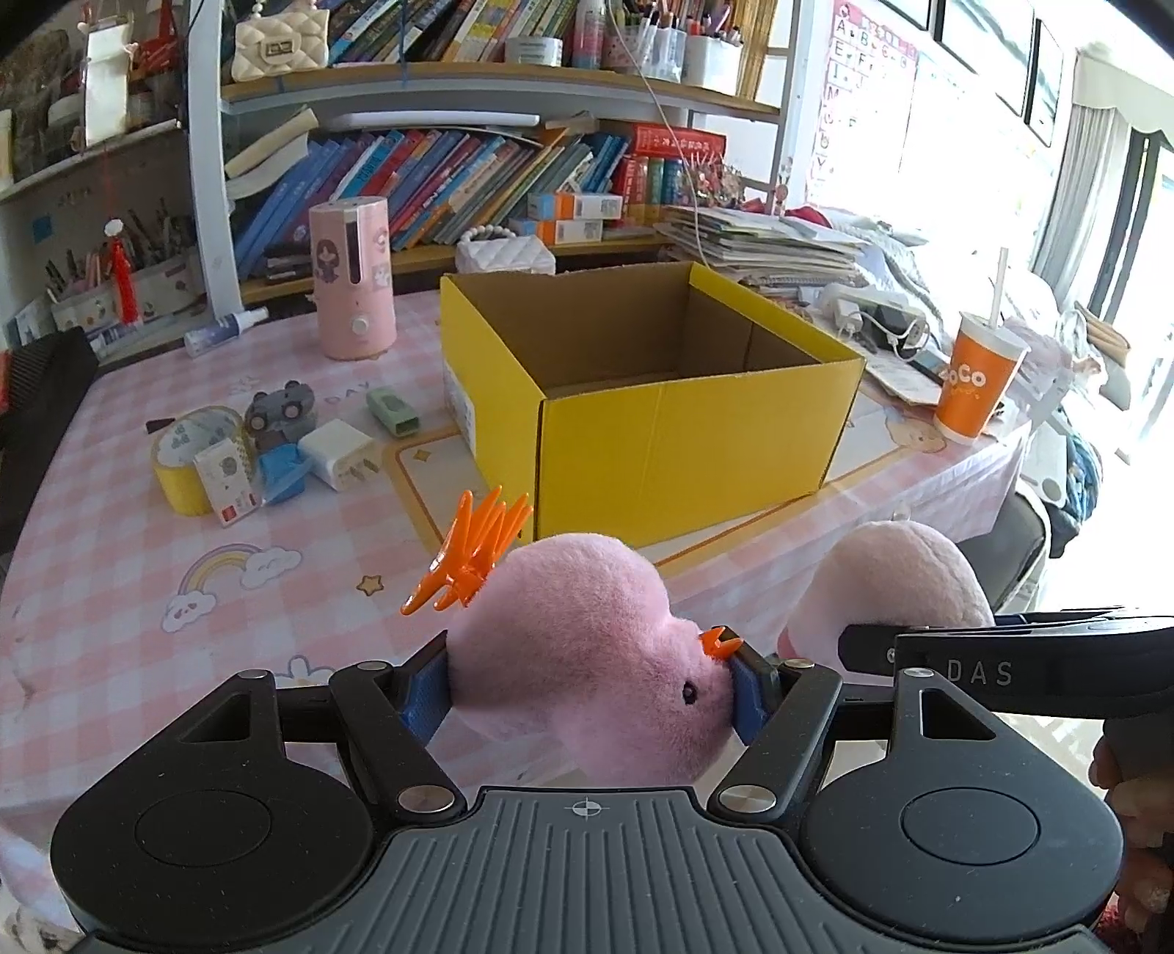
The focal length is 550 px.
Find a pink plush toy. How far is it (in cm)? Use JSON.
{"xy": [580, 632], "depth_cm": 11.0}
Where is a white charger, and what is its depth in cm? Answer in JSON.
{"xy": [338, 456], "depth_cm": 35.3}
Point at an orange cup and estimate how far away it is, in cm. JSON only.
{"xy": [980, 382], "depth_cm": 46.2}
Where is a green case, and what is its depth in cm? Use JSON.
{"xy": [393, 412], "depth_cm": 41.7}
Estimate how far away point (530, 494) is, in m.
0.288
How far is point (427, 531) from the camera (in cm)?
34.3
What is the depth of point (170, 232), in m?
0.592
